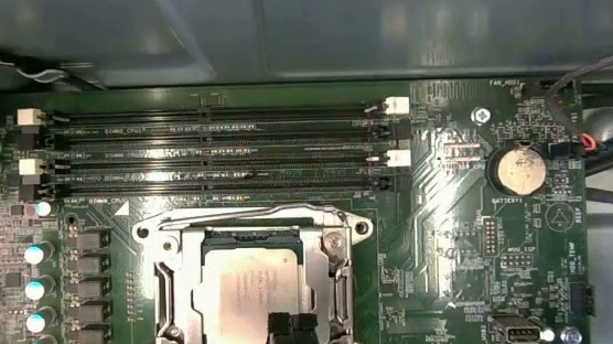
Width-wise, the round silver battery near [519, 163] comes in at 21 millimetres.
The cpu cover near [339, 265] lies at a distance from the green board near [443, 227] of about 48 millimetres.
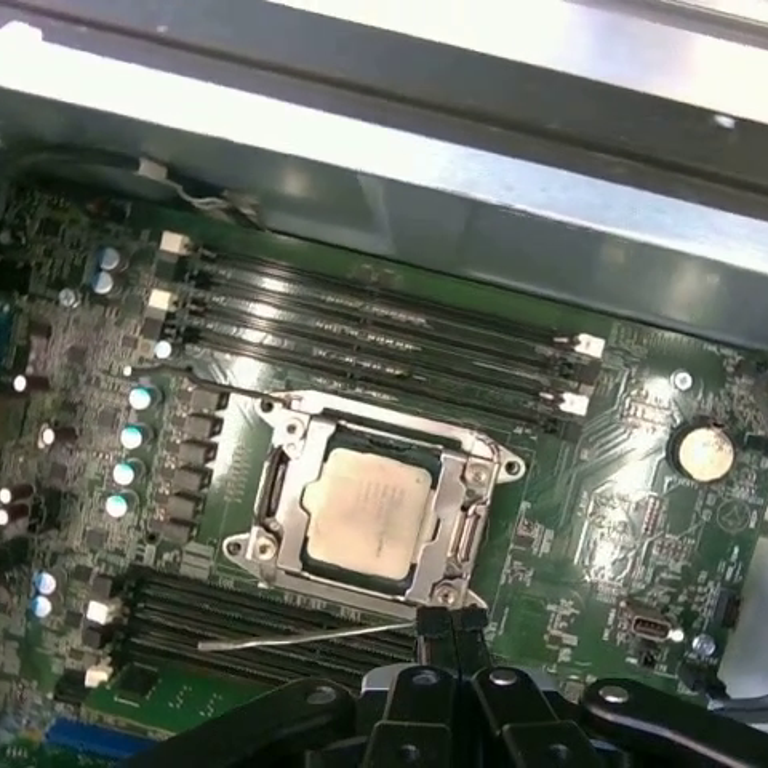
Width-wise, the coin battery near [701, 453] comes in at 24 millimetres.
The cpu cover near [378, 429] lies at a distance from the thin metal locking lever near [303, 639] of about 85 millimetres.
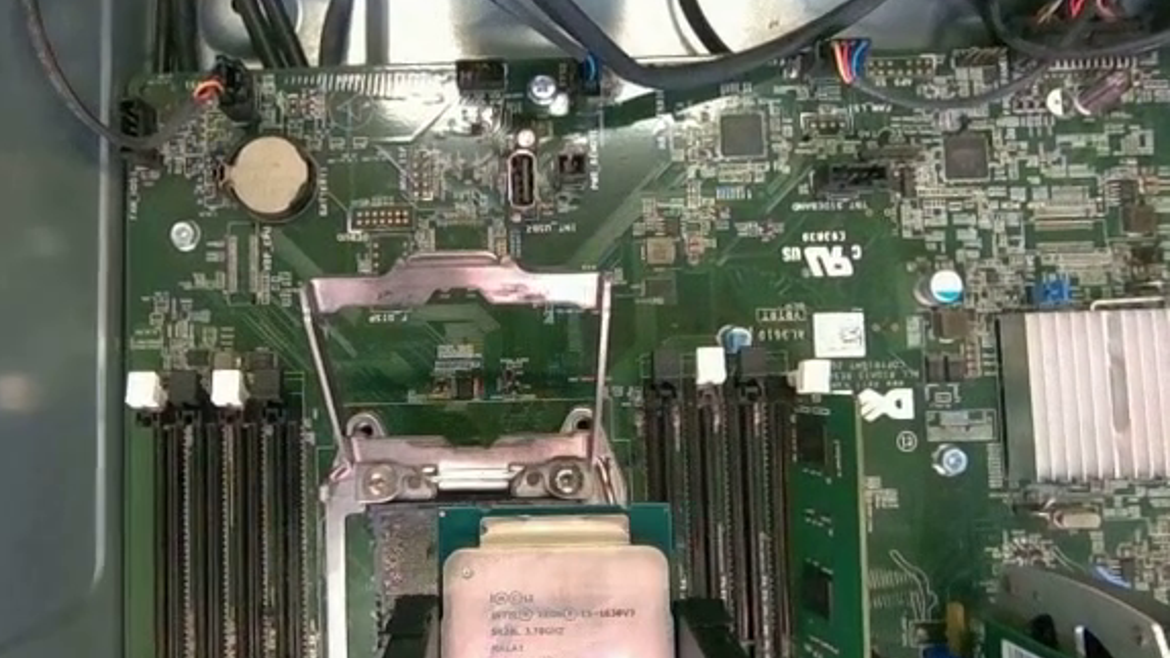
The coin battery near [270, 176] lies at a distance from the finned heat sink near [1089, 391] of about 210 millimetres.
